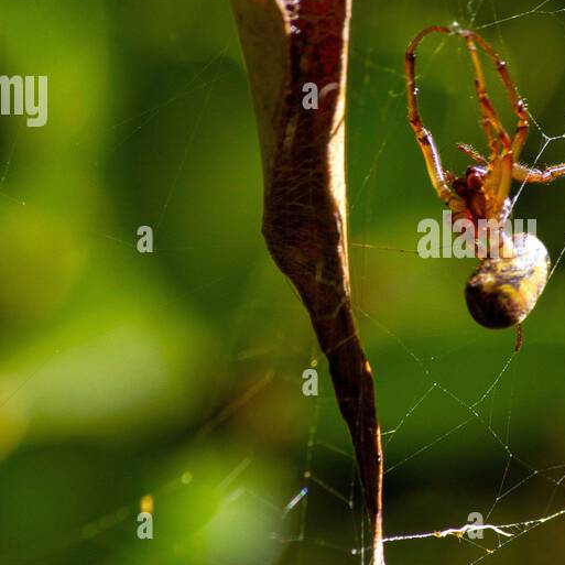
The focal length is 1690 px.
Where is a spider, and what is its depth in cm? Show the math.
Position in the image: (490, 191)
Endpoints: (469, 32), (518, 347)
Span in the image = sqrt((518 - 469)^2 + (347 - 32)^2) = 319 px
True span ≈ 1.6 cm
Depth = focal length * true span / span in the image = 1690 * 1.6 / 319 = 8.5 cm
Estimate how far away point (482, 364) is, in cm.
10.3
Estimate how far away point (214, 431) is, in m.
0.103
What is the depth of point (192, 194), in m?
0.101
